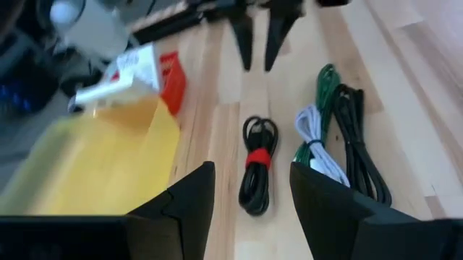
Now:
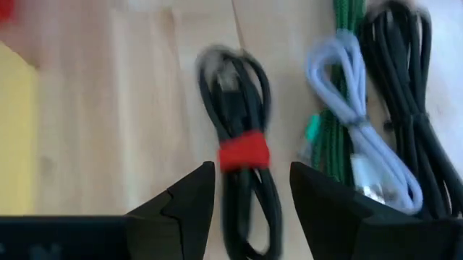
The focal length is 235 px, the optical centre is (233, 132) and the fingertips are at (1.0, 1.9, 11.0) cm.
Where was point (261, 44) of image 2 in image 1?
[279, 115]
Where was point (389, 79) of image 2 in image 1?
[340, 124]
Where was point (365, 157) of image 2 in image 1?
[315, 159]
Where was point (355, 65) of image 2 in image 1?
[313, 116]
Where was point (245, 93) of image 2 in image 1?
[262, 133]
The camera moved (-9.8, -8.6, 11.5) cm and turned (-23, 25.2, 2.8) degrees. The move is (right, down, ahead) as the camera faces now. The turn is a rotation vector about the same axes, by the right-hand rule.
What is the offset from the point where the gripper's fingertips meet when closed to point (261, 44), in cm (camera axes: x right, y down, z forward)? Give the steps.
Same point in image 1: (279, 115)
Lens distortion: small
Corrected for the turn = (279, 115) rotated by (23, -25.2, -2.8) degrees = (168, 9)
Shift in x = 168 - 261 = -93 px
Pixels from centre = 168 - 233 = -65 px
Depth = (focal length * move right - pixels from centre * move ahead) / shift = (235 * (-9.8) - (-65) * 11.5) / (-93) = (-2303 - (-747.5)) / (-93) = -1555.5 / (-93) = 16.7 cm
Right of the camera = (x - centre x) * depth / focal length = (261 - 233) * 16.7 / 235 = 2.0 cm
Down from the camera = (y - centre y) * depth / focal length = (44 - 132) * 16.7 / 235 = -6.3 cm
From the fingertips = (right, down, depth) - fingertips = (2.0, -6.3, 16.7) - (1.0, 1.9, 11.0) = (1.0, -8.2, 5.7) cm
Between the fingers? no
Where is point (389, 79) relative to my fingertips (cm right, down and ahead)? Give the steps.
Same point in image 1: (340, 124)
Lens distortion: small
Corrected for the turn = (340, 124) rotated by (23, -25.2, -2.8) degrees = (231, 24)
Shift in x = 231 - 389 = -158 px
Pixels from centre = 231 - 233 = -2 px
Depth = (focal length * move right - pixels from centre * move ahead) / shift = (235 * (-9.8) - (-2) * 11.5) / (-158) = (-2303 - (-23)) / (-158) = -2280 / (-158) = 14.4 cm
Right of the camera: about 9.7 cm
Down from the camera: about -3.3 cm
From the fingertips = (right, down, depth) - fingertips = (9.7, -3.3, 14.4) - (1.0, 1.9, 11.0) = (8.7, -5.2, 3.4) cm
Between the fingers? no
